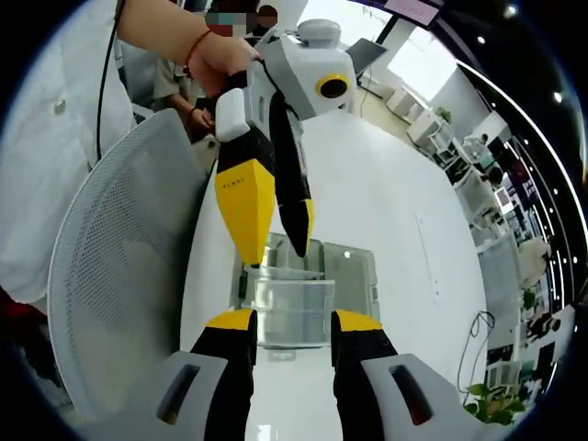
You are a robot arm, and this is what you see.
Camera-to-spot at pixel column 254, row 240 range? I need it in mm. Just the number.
85

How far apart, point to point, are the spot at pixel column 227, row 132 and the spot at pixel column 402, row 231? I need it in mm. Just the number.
500

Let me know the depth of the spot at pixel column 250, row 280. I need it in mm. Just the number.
271

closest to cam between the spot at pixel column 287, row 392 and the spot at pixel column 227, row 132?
spot at pixel column 227, row 132

